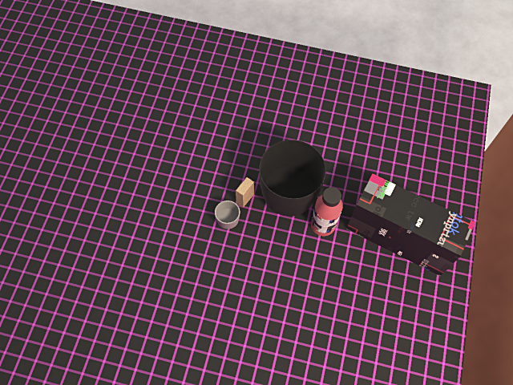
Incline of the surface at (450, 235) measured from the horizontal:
0 deg
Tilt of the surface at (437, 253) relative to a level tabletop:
90 deg
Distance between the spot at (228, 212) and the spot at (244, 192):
2.5 inches
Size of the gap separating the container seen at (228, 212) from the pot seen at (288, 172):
1.9 inches
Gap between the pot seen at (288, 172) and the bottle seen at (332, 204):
0.3 inches
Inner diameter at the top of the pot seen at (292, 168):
4.4 inches
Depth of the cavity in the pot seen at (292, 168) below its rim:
3.6 inches
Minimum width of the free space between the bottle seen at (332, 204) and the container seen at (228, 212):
5.1 inches
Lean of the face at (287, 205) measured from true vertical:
3 deg
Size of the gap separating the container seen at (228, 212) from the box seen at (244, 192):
0.5 inches
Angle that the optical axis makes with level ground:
65 deg
